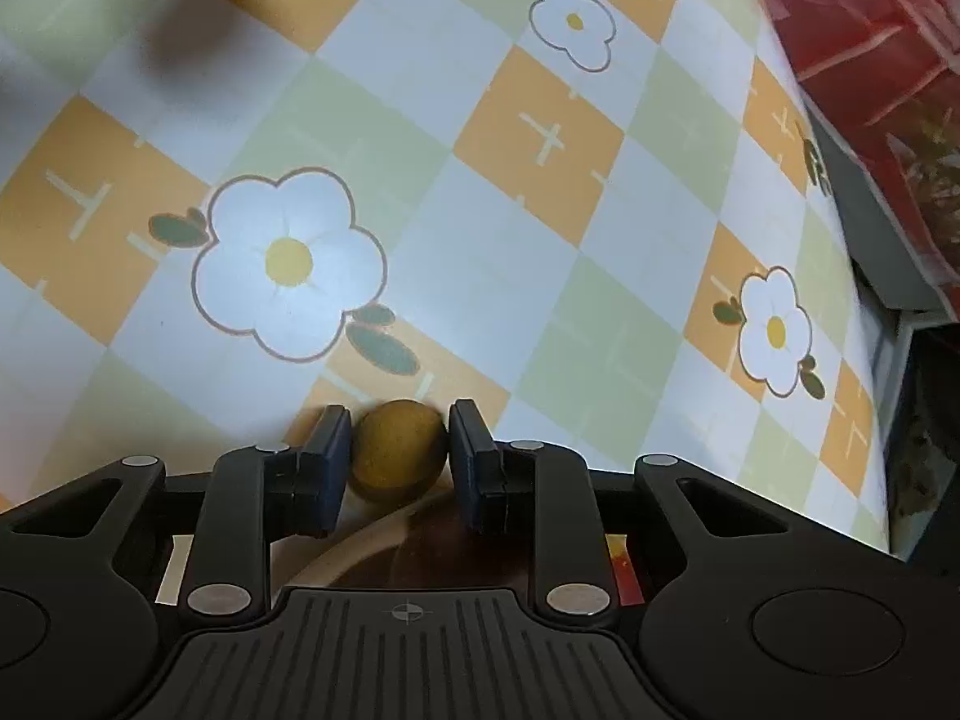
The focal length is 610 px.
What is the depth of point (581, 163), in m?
0.208
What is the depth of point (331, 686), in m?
0.044
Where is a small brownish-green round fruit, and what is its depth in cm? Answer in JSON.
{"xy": [398, 449], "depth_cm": 14.9}
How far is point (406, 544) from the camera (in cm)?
14.0
